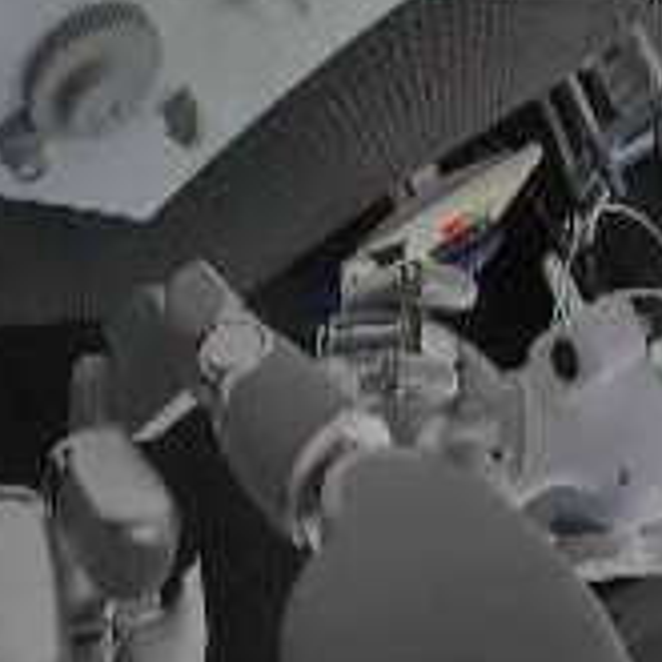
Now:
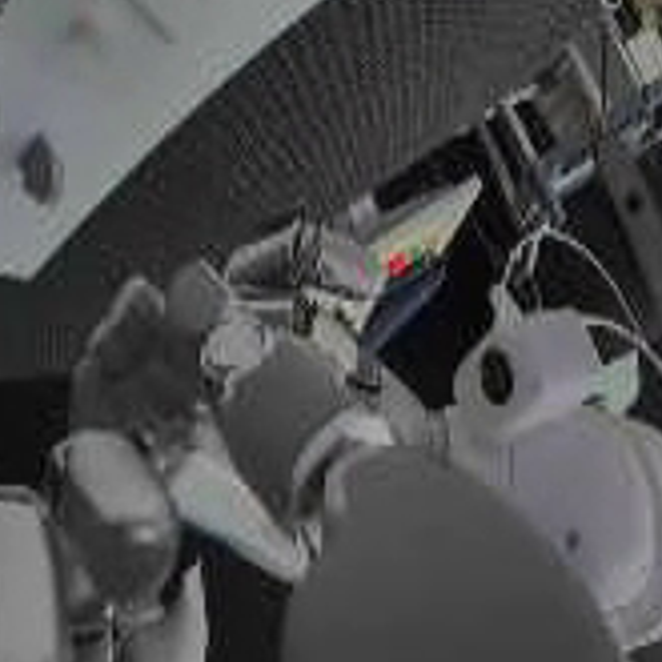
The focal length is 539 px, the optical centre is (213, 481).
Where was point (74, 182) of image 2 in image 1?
[210, 129]
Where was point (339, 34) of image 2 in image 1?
[437, 12]
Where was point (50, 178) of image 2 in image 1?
[193, 125]
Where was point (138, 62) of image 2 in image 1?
[279, 27]
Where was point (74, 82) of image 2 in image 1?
[223, 42]
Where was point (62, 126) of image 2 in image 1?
[208, 80]
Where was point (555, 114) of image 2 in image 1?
[616, 84]
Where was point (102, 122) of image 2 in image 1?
[241, 78]
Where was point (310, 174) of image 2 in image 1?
[395, 134]
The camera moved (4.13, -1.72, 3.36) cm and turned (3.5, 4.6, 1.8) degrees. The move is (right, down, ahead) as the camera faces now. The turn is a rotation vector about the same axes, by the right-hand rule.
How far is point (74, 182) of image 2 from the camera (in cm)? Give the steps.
Match in image 1: (210, 129)
Lens distortion: too large to triangulate
Depth by eye ≈ 27.4 cm
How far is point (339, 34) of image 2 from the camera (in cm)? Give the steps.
Match in image 1: (437, 12)
Lens distortion: too large to triangulate
Depth by eye ≈ 27.5 cm
